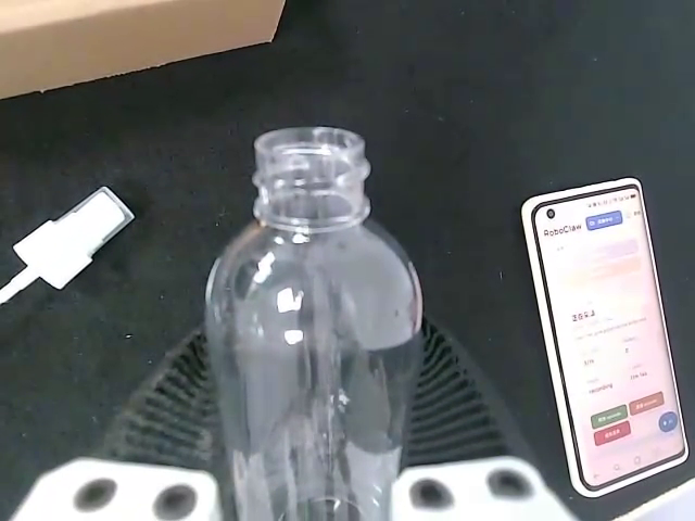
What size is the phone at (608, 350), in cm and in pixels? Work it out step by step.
Physical span ≈ 16.7 cm
Endpoints: (579, 188), (632, 483)
Span in the image = √((632 - 579)² + (483 - 188)²) = 300 px
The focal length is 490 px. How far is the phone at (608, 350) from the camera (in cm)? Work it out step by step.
Depth = focal length · physical span / span in the image = 490 · 16.7 / 300 = 27.3 cm
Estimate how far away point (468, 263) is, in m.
0.251
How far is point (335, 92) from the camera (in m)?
0.239
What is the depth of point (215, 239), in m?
0.221
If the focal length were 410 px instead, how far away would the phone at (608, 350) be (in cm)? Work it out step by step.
Depth = focal length · physical span / span in the image = 410 · 16.7 / 300 = 22.8 cm
